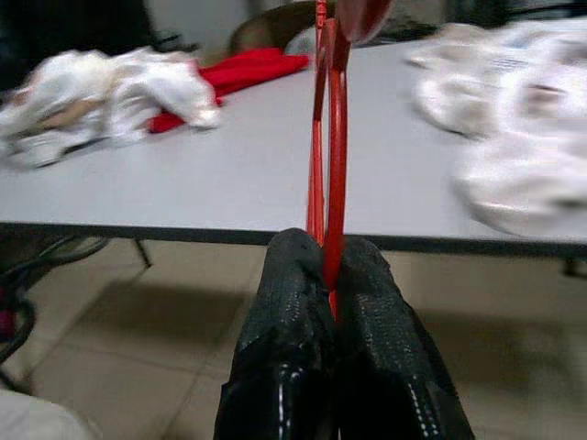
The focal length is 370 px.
[request] How distant is the surface at <527, 396> from the surface at <357, 242>? Round it.
[reply] The distance is about 98 cm.
[request] How distant is the surface at <486, 252> from the surface at <446, 107>? Round it.
[reply] The distance is about 18 cm.
[request] How distant is the surface at <360, 305> from the surface at <186, 82>? Round it.
[reply] The distance is about 63 cm.
[request] Is the distance from the camera to the surface at <425, 176> greater than the distance to the surface at <357, 242>? True or false?
[reply] True.
[request] Give the depth of the surface at <360, 305> relative to the camera. Round it.
[reply] Its depth is about 7 cm.
[request] Is the surface at <186, 82> in excess of 30 cm from the lens? True or false?
[reply] True.
[request] For this photo, is the surface at <527, 396> or the surface at <446, 107> closer to the camera?
[reply] The surface at <446, 107> is in front.
